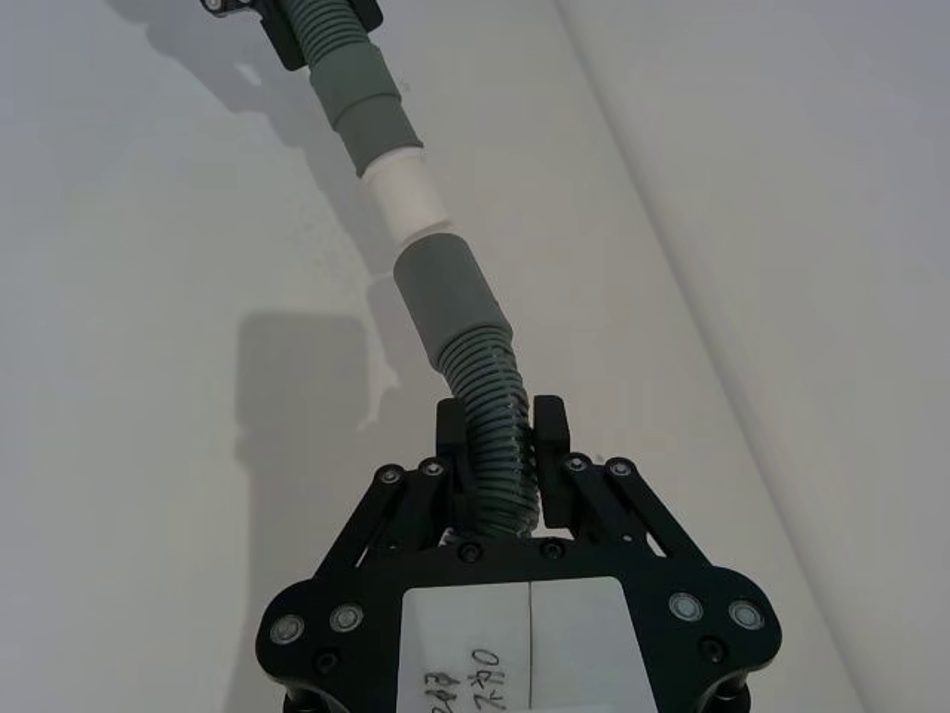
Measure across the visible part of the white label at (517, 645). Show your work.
Physical span ~ 4.0 cm
Opposite edges: (401, 645), (637, 645)
Apparent span = 637 - 401 = 236 px
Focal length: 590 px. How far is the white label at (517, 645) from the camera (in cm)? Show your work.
Depth = focal length * physical span / apparent span = 590 * 4.0 / 236 = 10.0 cm
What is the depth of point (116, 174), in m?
0.22
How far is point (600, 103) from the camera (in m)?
0.40
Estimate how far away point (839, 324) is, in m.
0.35
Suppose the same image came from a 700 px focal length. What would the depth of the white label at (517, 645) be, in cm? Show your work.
Depth = focal length * physical span / apparent span = 700 * 4.0 / 236 = 11.9 cm
